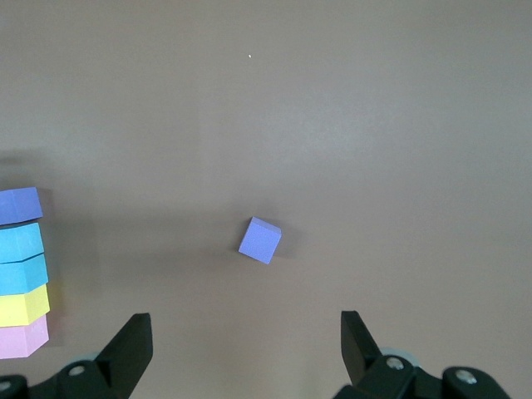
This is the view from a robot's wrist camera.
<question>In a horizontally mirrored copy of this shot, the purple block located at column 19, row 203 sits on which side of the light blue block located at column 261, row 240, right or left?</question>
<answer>right</answer>
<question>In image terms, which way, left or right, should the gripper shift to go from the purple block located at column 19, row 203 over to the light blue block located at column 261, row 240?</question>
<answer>right</answer>
